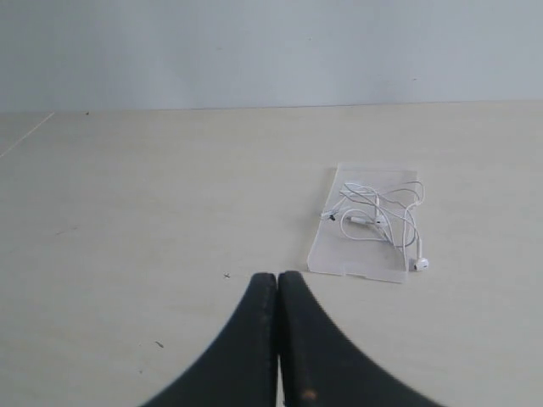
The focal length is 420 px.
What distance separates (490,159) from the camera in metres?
0.55

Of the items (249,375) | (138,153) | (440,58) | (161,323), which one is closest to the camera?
(249,375)

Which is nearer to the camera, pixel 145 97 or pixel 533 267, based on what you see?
pixel 533 267

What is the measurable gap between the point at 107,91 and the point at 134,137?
16.8 centimetres

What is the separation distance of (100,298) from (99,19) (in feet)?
1.74

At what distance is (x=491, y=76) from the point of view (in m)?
0.61

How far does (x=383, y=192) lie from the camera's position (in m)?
0.55

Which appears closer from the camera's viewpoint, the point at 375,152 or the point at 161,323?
the point at 161,323

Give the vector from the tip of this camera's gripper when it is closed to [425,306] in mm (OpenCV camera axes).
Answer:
(154, 86, 301)

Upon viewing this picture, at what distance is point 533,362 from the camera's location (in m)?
0.36

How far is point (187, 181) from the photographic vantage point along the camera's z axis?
0.68 m

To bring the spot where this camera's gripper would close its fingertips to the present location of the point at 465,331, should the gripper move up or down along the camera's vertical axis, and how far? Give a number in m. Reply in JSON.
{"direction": "down", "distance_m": 0.101}

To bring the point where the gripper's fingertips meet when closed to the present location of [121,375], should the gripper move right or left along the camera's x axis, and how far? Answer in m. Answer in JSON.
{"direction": "left", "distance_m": 0.161}

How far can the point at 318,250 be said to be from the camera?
506mm

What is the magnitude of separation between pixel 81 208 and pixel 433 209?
1.801 feet

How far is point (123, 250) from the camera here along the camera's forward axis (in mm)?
599

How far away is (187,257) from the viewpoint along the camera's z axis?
556 millimetres

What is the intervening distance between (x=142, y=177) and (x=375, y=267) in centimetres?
43.9

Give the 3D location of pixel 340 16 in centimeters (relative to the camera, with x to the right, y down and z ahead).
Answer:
(10.4, -25.1, 62.1)

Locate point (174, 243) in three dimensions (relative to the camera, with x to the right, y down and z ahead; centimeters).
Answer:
(-13.3, 7.9, 58.2)

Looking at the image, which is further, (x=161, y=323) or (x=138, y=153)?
(x=138, y=153)

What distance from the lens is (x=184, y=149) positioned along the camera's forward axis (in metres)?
0.76

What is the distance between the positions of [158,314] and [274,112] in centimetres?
42.3

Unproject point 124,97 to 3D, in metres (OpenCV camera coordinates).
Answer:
(-0.320, -0.195, 0.921)

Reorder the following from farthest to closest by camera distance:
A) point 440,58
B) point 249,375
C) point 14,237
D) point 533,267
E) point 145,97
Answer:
point 145,97 → point 14,237 → point 440,58 → point 533,267 → point 249,375

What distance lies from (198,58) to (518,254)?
1.952 feet

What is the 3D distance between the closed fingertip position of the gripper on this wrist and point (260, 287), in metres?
0.02
